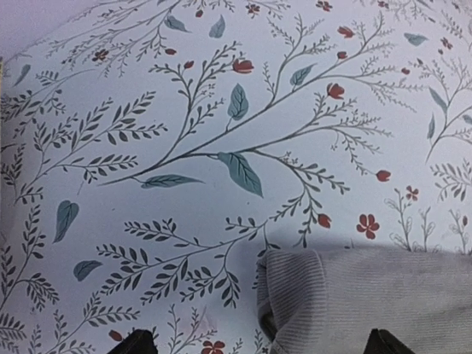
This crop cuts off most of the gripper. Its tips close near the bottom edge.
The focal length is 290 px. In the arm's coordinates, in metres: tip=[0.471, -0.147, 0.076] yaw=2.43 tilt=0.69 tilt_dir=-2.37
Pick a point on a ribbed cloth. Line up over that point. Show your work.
Ribbed cloth: pixel (462, 310)
Spot straight below the gripper: (252, 316)
Gap right in the picture ≈ 0.139 m
Gap up in the picture ≈ -0.006 m (measured parallel to the ground, though from here the point appears above the landing spot)
Picture right, in the arm's axes = (cos(yaw), sin(yaw)) = (cos(2.43), sin(2.43)) = (-0.757, 0.653)
Picture up, in the arm's axes = (-sin(yaw), cos(yaw)) = (-0.653, -0.757)
Move = gap right × picture right + gap up × picture up = 0.139 × (-0.757, 0.653) + (-0.006) × (-0.653, -0.757) = (-0.101, 0.095) m
New position = tip + move = (0.471, -0.147) + (-0.101, 0.095) = (0.370, -0.052) m
Distance to move = √((-0.101)² + 0.095²) = 0.139 m
Lined up already (within 0.02 m)? 0.139 ≥ 0.02, so no
